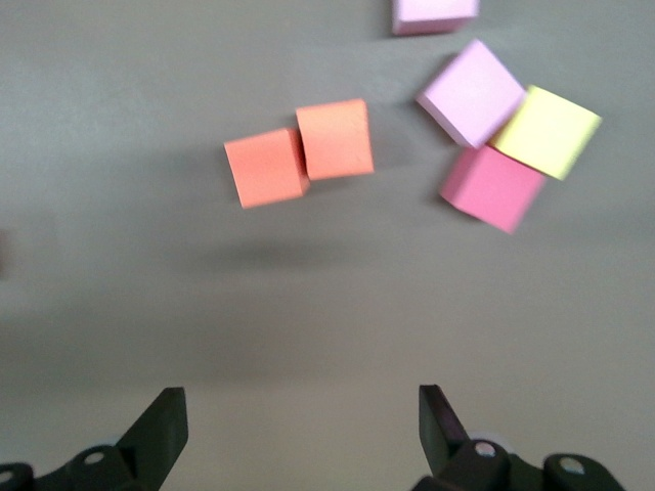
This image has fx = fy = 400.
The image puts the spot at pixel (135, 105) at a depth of 406 mm.
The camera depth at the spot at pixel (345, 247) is 437 mm.
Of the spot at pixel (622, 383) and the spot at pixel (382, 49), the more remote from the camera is the spot at pixel (622, 383).
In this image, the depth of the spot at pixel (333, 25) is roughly 372 mm.
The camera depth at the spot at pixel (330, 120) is 344 mm.
